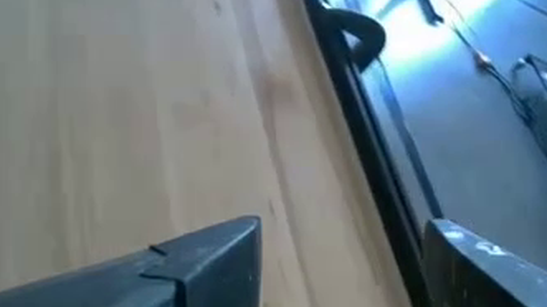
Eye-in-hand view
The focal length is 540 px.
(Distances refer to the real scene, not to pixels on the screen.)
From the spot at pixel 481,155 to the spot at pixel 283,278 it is 88.7 inches.
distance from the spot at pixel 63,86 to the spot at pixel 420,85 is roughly 89.3 inches
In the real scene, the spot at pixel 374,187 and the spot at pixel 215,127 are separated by 5.8 inches, point to point.
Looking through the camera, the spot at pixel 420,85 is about 96.2 inches away.
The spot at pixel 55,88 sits 13.3 inches from the camera.
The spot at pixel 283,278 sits 13.9 inches from the camera.
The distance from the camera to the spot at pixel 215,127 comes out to 15.6 inches.
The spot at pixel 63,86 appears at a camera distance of 13.5 inches.
